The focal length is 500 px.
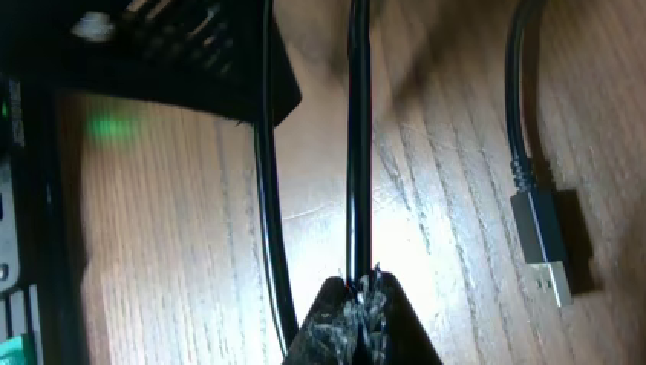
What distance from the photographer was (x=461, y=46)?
0.165 metres

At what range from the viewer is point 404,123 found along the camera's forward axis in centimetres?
17.6

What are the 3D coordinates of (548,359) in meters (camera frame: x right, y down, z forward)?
(0.067, 0.052, 0.146)

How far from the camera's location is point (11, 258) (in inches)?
10.68

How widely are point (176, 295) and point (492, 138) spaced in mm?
162

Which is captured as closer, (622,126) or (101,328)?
(622,126)

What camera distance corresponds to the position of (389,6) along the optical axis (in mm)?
181

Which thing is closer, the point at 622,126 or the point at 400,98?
the point at 622,126

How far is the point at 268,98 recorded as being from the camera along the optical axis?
13.7cm

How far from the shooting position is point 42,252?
11.05 inches

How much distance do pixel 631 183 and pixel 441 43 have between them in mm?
75

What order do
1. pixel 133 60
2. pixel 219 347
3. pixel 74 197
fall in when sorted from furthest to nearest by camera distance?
pixel 74 197 > pixel 219 347 > pixel 133 60

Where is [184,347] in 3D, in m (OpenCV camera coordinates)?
(-0.063, 0.075, 0.236)

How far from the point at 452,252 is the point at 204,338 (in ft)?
0.404

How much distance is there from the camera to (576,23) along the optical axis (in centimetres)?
14.4

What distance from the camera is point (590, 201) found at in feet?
0.462

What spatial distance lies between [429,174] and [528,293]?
49 mm

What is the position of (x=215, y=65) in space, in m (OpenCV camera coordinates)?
(-0.026, -0.029, 0.123)

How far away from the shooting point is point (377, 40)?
0.603ft

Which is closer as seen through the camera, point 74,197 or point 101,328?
point 101,328

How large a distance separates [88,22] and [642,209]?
145 mm

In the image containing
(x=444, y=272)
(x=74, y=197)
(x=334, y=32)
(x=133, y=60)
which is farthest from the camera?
(x=74, y=197)

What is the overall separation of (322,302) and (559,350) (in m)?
0.097
